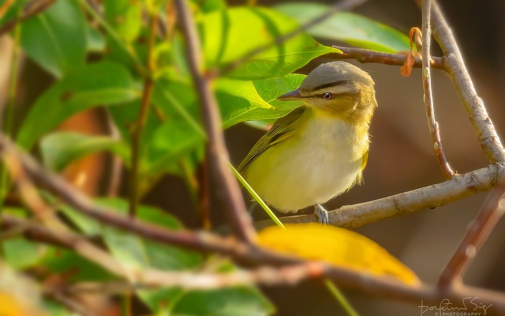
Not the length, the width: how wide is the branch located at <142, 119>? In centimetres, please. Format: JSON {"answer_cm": 0.3}
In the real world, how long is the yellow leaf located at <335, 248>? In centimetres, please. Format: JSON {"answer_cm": 6.3}
